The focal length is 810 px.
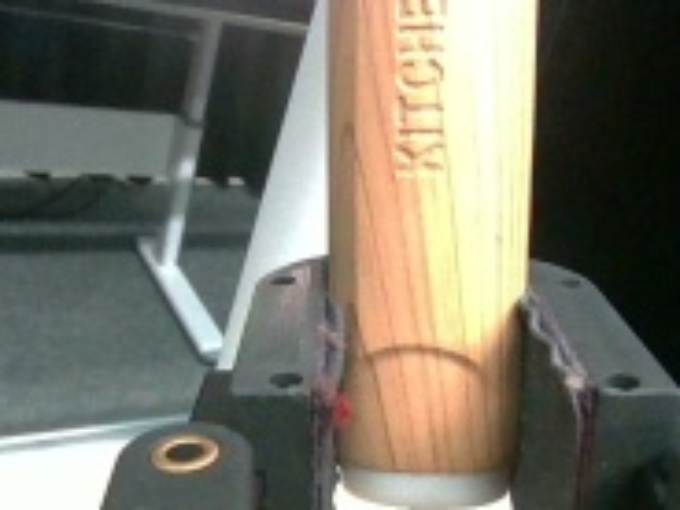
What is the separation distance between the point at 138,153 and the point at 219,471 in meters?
1.807

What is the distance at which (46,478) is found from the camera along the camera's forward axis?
49.2 cm

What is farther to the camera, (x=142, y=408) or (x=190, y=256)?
(x=190, y=256)

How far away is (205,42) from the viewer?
1726mm

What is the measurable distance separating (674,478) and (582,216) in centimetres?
151.4

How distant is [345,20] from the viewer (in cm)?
9.6

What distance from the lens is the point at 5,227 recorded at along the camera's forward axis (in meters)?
1.976

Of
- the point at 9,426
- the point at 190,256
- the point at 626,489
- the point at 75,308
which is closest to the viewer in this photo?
the point at 626,489

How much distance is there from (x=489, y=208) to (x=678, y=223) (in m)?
1.378

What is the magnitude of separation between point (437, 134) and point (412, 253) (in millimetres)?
14

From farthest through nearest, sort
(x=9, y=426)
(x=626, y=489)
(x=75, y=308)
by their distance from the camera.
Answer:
(x=75, y=308) > (x=9, y=426) > (x=626, y=489)

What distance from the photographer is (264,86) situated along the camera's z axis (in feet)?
7.948

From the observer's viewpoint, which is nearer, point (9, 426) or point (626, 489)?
point (626, 489)

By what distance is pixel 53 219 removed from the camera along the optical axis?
2.070 m

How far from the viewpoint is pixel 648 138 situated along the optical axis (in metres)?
1.388

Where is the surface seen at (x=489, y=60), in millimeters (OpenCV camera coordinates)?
(17, -22, 92)

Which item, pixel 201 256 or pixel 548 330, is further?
pixel 201 256

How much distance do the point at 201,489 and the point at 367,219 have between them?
0.039 metres

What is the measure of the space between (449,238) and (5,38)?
194.0 cm

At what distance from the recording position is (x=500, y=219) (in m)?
0.093

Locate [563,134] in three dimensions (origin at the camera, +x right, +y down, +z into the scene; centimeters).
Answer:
(42.4, -22.6, 153.3)

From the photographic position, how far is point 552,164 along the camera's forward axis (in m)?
1.561

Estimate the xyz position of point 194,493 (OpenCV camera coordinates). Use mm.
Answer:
(-12, 20, 65)
